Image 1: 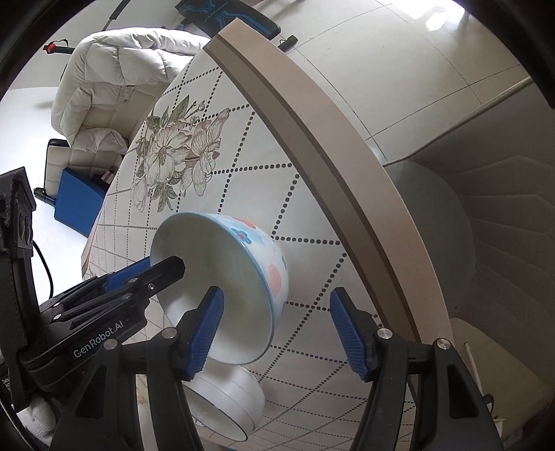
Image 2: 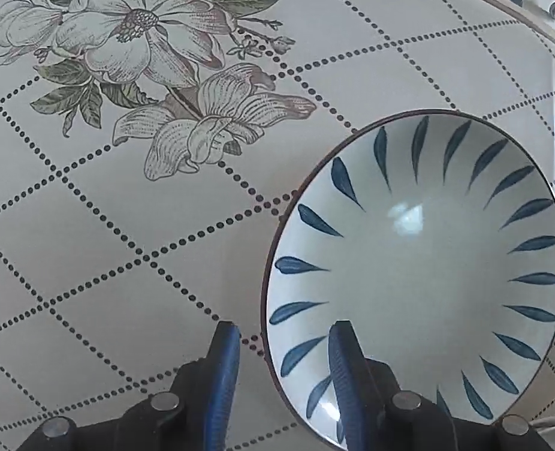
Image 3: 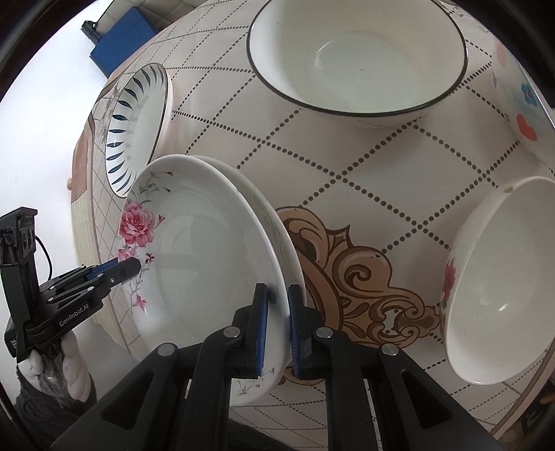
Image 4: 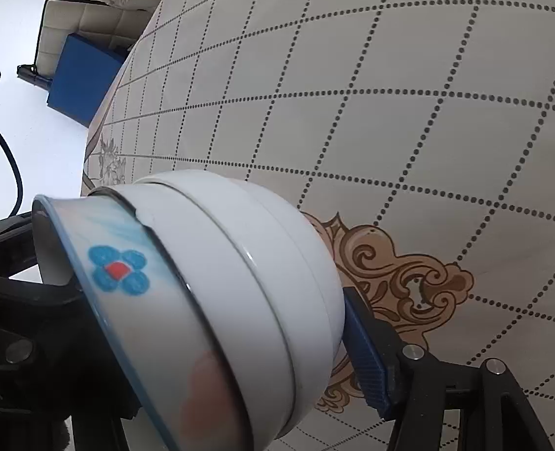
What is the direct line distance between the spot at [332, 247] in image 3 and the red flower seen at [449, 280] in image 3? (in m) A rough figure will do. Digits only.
0.08
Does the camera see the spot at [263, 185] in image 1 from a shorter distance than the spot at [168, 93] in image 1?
yes
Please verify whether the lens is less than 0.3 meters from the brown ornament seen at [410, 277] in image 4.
yes
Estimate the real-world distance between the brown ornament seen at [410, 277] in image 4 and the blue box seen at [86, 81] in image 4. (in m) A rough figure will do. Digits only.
1.12
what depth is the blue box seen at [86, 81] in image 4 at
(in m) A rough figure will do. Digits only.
0.81
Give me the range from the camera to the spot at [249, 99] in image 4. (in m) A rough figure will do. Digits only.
0.23
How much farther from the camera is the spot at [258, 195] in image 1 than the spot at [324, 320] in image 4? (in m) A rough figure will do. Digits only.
0.08
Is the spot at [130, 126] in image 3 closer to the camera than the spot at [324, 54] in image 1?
yes
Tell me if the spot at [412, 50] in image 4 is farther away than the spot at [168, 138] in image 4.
no
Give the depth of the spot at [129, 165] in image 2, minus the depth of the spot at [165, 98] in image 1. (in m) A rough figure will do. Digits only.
-0.03
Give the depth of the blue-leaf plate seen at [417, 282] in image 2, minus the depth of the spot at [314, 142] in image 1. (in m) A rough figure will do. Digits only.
0.04
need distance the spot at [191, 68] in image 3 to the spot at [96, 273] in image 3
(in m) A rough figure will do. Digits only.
0.24
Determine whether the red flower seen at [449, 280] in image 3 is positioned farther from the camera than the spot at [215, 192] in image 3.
no
